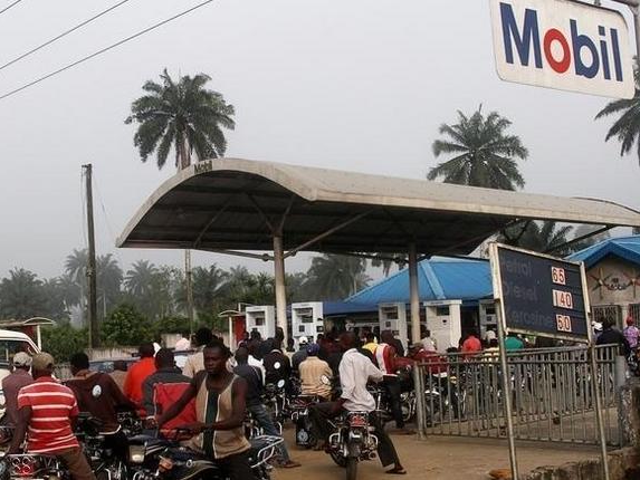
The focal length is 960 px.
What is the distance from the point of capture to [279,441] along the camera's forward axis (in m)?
7.76

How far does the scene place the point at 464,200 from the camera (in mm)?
18041

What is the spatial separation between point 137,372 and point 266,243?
459 inches

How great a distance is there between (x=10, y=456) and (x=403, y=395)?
856cm

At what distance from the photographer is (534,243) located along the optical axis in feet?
179

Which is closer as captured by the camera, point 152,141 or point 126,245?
point 126,245

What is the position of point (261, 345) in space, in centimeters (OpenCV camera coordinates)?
(-97, 176, 1607)

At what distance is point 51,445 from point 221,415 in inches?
49.5

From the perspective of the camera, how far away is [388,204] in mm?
16221

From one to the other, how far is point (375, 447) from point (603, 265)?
22.5m

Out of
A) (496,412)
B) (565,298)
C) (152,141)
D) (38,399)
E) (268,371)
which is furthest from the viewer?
(152,141)

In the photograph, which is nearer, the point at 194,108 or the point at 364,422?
the point at 364,422

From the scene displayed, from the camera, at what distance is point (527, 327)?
763cm

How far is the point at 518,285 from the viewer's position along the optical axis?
769 cm

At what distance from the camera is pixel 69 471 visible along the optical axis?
717 centimetres

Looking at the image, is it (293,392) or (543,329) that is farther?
(293,392)

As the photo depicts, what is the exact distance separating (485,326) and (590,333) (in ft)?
72.7

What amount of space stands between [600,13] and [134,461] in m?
5.97

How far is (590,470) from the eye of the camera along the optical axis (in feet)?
32.0

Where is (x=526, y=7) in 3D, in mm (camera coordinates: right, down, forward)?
(1814, -2045, 8509)

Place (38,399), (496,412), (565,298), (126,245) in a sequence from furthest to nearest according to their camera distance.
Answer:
(126,245) > (496,412) > (565,298) > (38,399)

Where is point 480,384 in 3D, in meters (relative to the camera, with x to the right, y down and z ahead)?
(2.07, 1.87, 12.48)

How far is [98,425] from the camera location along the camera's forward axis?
869 centimetres
